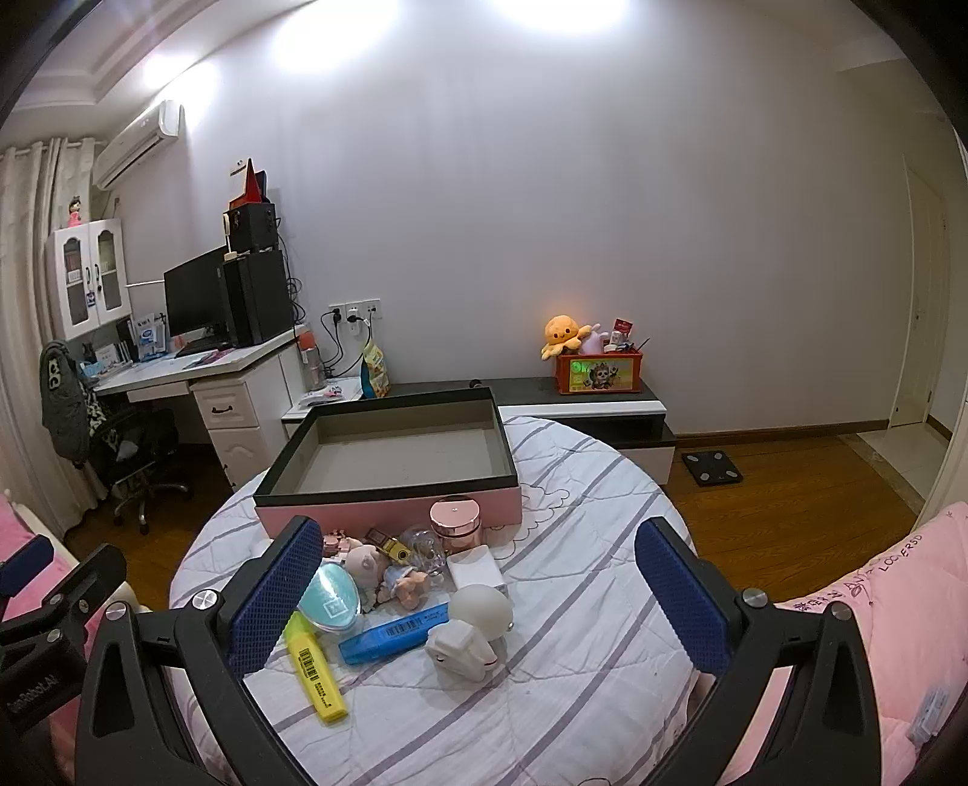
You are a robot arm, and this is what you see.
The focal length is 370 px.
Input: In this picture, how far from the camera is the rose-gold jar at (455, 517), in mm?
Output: Maybe 313 millimeters.
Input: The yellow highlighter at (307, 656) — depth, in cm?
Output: Maybe 21.4 centimeters.
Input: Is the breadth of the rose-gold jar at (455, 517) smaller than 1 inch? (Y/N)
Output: N
